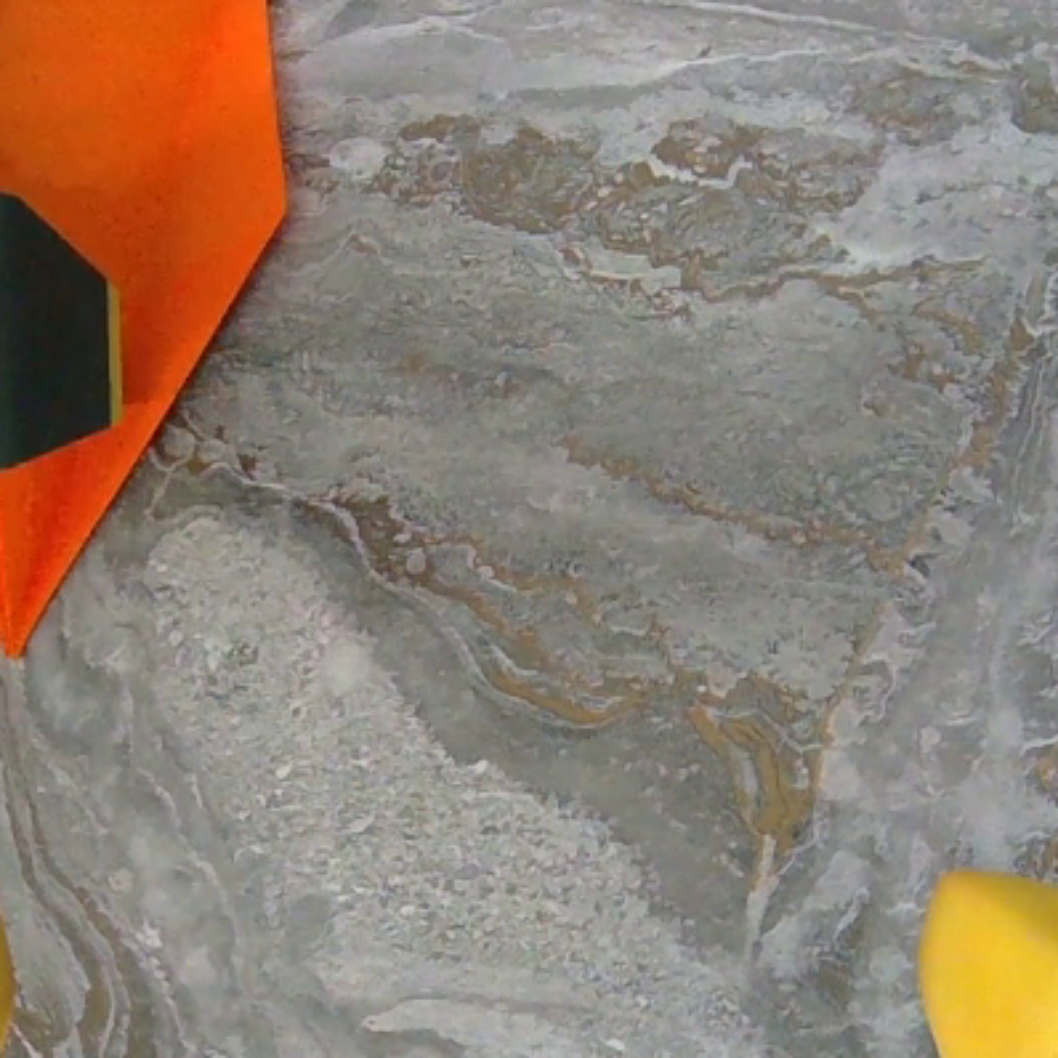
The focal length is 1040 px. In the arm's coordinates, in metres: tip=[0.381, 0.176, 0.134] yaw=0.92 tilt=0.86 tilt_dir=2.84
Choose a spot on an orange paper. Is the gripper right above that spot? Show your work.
Orange paper: pixel (112, 99)
Going straight down, the gripper lands at: (698, 920)
Error right in the picture: about -0.132 m
Error up in the picture: about 0.213 m
Picture right, in the arm's axes = (cos(yaw), sin(yaw)) = (cos(0.92), sin(0.92)) = (0.606, 0.796)
Picture up, in the arm's axes = (-sin(yaw), cos(yaw)) = (-0.796, 0.606)
Move = error right * picture right + error up * picture up = -0.132 * (0.606, 0.796) + 0.213 * (-0.796, 0.606) = (-0.250, 0.024) m
Target = tip + move = (0.381, 0.176) + (-0.250, 0.024) = (0.131, 0.200) m
Length of the move = sqrt((-0.250)^2 + 0.024^2) = 0.251 m
Lined up (within 0.02 m)? 0.251 >= 0.02, so no
